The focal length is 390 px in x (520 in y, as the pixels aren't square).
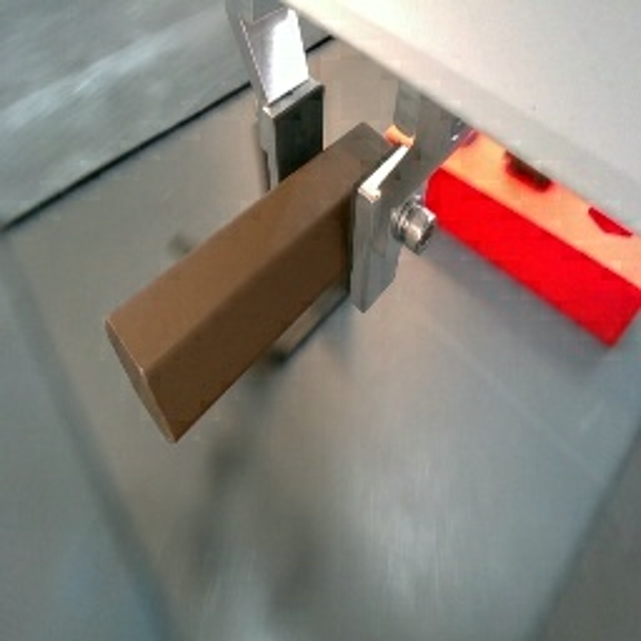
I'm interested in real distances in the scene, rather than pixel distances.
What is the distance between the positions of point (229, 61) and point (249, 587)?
45.7 cm

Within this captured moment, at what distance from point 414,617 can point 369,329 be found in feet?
0.519

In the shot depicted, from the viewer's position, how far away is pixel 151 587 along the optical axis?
0.237 meters

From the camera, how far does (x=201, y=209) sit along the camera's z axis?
40.2 cm

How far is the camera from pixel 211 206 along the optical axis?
40.2 cm

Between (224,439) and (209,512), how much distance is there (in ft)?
0.128

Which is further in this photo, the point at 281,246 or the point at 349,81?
the point at 349,81

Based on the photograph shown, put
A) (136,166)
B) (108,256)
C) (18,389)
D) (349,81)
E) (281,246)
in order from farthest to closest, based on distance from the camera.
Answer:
(349,81)
(136,166)
(108,256)
(18,389)
(281,246)

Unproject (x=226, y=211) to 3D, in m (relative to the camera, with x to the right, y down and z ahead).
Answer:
(-0.088, -0.083, 0.398)

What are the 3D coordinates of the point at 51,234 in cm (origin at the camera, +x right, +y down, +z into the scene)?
(-26.6, -6.6, 39.3)

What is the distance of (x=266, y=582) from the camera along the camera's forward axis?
9.29 inches

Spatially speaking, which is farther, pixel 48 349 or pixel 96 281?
pixel 96 281

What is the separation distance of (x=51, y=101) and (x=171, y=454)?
33.4cm

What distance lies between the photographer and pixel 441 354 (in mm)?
308

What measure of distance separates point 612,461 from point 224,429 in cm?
26.9

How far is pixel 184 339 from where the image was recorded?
9.6 cm

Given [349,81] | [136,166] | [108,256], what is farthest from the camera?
[349,81]

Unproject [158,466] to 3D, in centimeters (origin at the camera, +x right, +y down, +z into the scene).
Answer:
(-10.8, 7.7, 27.3)

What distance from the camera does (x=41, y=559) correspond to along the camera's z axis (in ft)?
0.684

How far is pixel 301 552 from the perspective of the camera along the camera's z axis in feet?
0.799

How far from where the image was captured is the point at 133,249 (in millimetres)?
378

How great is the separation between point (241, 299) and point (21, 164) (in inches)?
16.77

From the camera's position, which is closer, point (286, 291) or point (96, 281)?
point (286, 291)
